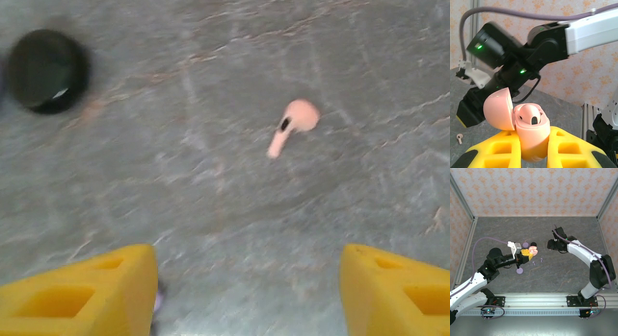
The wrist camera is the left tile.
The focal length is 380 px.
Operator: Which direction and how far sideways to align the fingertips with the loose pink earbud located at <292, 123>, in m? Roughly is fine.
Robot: Right by 0.02 m
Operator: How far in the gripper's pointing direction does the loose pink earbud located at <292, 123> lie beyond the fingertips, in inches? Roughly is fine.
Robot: 4 in
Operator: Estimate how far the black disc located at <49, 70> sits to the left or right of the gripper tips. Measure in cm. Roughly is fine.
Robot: Left by 11 cm
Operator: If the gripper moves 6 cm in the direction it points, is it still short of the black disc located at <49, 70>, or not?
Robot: Yes
